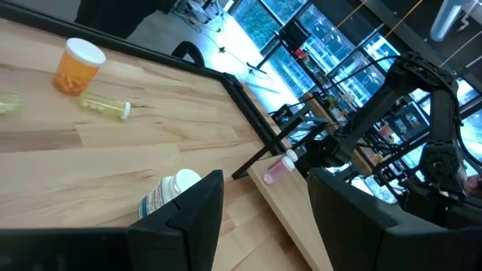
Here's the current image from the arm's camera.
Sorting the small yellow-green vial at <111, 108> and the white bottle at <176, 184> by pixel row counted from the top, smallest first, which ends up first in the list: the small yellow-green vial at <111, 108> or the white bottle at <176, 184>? the small yellow-green vial
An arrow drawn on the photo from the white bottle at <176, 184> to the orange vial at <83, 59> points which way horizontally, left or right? left
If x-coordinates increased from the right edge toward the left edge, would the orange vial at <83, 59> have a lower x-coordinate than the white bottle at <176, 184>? no
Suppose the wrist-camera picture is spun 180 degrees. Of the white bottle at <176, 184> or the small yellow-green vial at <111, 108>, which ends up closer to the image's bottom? the small yellow-green vial
